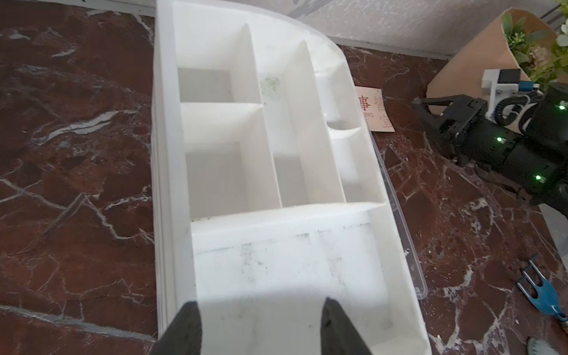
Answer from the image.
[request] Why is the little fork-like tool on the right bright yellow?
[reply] It's blue, not yellow.
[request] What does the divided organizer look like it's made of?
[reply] It looks like it's made of smooth plastic.
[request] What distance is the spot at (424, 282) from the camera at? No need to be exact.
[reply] Maybe 529 mm.
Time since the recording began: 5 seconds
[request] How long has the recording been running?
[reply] 5 seconds
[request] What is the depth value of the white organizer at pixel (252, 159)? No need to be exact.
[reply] I'd say 205 mm.
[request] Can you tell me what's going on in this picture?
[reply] An empty white organizer with several compartments sits on a dark reddish, marble-patterned surface, with a black robotic arm, a plant in a peach-colored pot and a small blue tool off to the right.
